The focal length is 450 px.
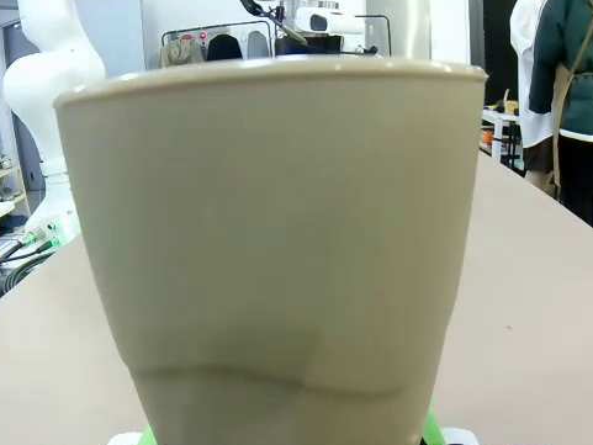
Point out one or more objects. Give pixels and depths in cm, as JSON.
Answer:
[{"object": "cup", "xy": [273, 284], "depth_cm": 6.3}]

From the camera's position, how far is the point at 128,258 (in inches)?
2.54

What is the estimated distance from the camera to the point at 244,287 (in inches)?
2.51

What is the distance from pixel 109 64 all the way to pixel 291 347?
4.25m

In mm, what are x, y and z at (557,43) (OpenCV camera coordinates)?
(1006, -713, 1437)

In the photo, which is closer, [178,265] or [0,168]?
[178,265]

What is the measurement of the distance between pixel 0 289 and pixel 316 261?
761 mm

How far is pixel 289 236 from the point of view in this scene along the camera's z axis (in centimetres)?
6.0

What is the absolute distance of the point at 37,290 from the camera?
36.1cm

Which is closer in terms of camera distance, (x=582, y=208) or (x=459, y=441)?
(x=459, y=441)

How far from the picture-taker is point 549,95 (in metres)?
1.67

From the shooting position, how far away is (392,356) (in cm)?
7.1

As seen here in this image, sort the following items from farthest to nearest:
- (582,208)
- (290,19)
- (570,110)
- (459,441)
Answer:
(582,208), (570,110), (290,19), (459,441)

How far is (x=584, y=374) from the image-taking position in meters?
0.21

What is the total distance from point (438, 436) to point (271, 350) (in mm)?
60

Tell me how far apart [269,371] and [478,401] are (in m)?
0.18

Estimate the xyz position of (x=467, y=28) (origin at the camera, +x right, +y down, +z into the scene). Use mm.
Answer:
(1568, -1806, 3666)

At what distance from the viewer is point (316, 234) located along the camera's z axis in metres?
0.06
